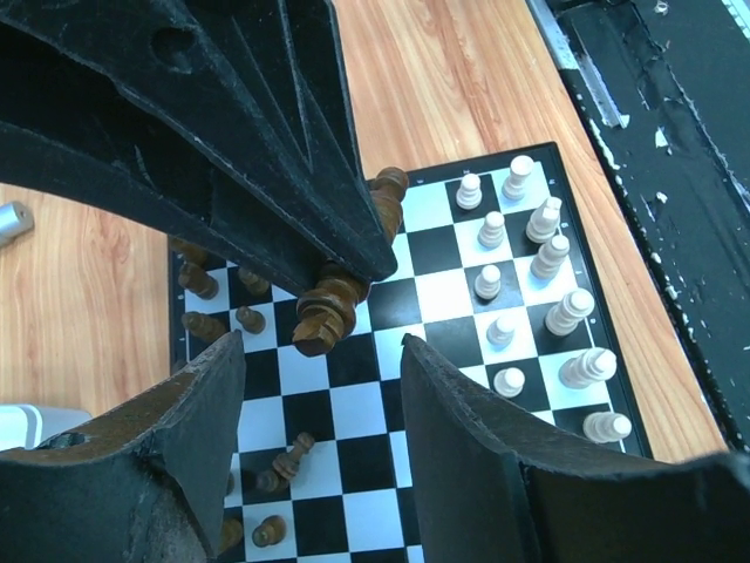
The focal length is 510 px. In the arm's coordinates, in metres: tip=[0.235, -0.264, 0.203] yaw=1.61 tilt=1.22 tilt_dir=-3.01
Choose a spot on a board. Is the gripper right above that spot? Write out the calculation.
Board: at (327, 395)
Where the gripper would land: (322, 345)
Gap right in the image ≈ -0.043 m
Gap up in the image ≈ 0.006 m (as if seen from straight overhead; perspective puts the point's pixel below the landing spot)
Image right, in the arm's axes = (cos(yaw), sin(yaw)) = (cos(1.61), sin(1.61)) = (-0.039, 0.999)
Image up, in the arm's axes = (-sin(yaw), cos(yaw)) = (-0.999, -0.039)
Move = gap right × image right + gap up × image up = -0.043 × (-0.039, 0.999) + 0.006 × (-0.999, -0.039) = (-0.004, -0.043) m
New position = tip + move = (0.235, -0.264) + (-0.004, -0.043) = (0.231, -0.307) m
Distance to move = √((-0.004)² + (-0.043)²) = 0.043 m
Lined up (within 0.02 m)? 0.043 ≥ 0.02, so no
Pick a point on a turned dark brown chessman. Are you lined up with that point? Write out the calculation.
Turned dark brown chessman: at (327, 304)
Where the gripper would land: (322, 345)
Gap right in the image ≈ 0.007 m
Gap up in the image ≈ 0.006 m
Image right, in the arm's axes = (cos(yaw), sin(yaw)) = (cos(1.61), sin(1.61)) = (-0.039, 0.999)
Image up, in the arm's axes = (-sin(yaw), cos(yaw)) = (-0.999, -0.039)
Move = gap right × image right + gap up × image up = 0.007 × (-0.039, 0.999) + 0.006 × (-0.999, -0.039) = (-0.006, 0.007) m
New position = tip + move = (0.235, -0.264) + (-0.006, 0.007) = (0.229, -0.257) m
Distance to move = √((-0.006)² + 0.007²) = 0.009 m
Lined up (within 0.02 m)? 0.009 < 0.02, so yes
